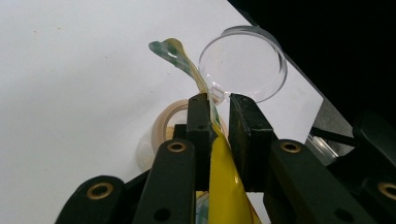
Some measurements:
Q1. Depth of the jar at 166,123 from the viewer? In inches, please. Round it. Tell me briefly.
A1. The jar at 166,123 lies at roughly 8 inches from the camera.

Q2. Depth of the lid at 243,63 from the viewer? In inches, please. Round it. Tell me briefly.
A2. The lid at 243,63 lies at roughly 8 inches from the camera.

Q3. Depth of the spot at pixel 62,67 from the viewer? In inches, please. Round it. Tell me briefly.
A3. The spot at pixel 62,67 lies at roughly 11 inches from the camera.

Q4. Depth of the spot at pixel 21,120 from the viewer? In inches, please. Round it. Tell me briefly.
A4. The spot at pixel 21,120 lies at roughly 9 inches from the camera.

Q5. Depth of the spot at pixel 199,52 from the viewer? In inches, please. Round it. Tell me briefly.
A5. The spot at pixel 199,52 lies at roughly 15 inches from the camera.

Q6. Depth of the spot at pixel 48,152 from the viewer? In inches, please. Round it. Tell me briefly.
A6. The spot at pixel 48,152 lies at roughly 9 inches from the camera.

